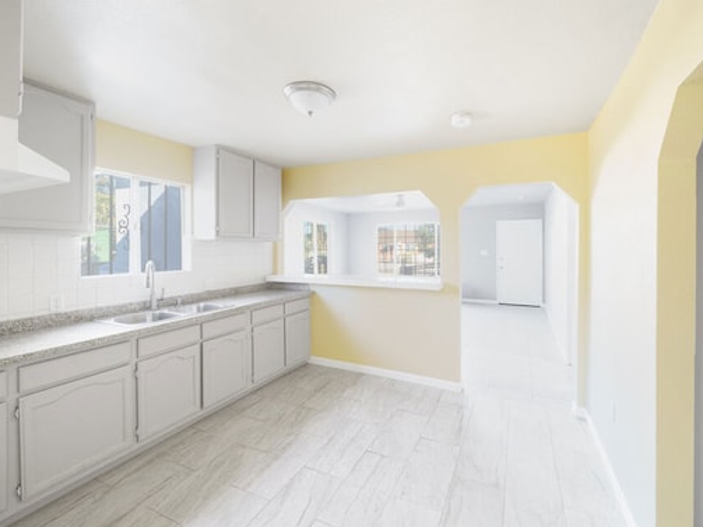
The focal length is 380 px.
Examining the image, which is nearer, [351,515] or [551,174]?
[351,515]

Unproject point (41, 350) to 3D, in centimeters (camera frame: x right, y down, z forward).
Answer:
(-154, 43, 206)

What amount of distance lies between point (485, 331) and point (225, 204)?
3887mm

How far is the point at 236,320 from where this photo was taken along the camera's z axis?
3.19m

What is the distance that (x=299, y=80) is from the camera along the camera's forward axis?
2104 mm

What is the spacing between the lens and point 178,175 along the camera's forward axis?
338 cm

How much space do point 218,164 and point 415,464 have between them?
9.20 feet

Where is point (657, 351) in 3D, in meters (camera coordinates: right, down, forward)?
(1.25, 0.36, 1.45)

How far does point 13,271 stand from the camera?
2.45 m

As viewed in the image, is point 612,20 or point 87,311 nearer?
point 612,20

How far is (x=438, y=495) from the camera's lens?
207cm

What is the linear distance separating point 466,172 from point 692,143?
6.44 ft

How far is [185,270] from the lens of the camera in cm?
347

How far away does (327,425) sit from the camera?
9.19ft

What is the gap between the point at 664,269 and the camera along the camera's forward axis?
143 cm

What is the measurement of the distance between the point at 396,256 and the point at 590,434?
611 centimetres

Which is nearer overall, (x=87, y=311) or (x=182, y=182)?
(x=87, y=311)

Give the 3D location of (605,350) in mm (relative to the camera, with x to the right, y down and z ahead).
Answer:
(1563, 529, 2202)

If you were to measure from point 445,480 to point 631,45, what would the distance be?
2.46 metres

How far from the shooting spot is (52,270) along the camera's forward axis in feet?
8.57

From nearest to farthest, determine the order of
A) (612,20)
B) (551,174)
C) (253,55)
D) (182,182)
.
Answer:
1. (612,20)
2. (253,55)
3. (551,174)
4. (182,182)

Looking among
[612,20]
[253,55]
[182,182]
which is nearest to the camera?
[612,20]

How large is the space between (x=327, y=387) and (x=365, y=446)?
39.0 inches
